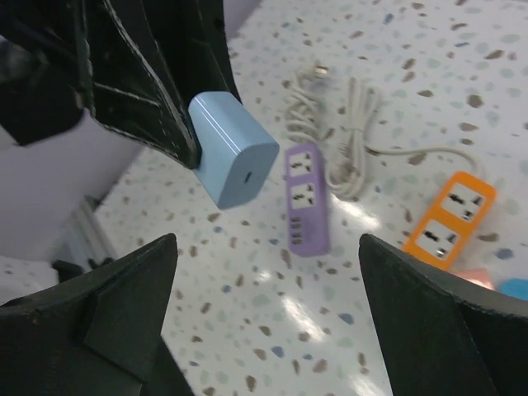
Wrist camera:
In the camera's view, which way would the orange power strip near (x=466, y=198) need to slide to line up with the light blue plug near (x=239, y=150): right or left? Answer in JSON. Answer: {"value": "left"}
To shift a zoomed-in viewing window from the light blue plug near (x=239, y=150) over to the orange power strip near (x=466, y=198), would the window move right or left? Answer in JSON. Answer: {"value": "right"}
